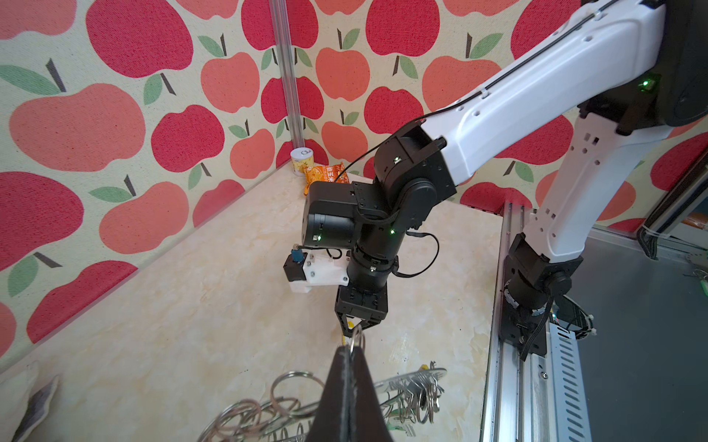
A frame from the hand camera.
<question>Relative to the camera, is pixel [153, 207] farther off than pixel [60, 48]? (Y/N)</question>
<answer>Y.</answer>
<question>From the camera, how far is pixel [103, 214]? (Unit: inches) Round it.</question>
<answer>Around 20 in.</answer>
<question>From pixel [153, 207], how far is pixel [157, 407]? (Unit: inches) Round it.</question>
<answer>Around 16 in.</answer>
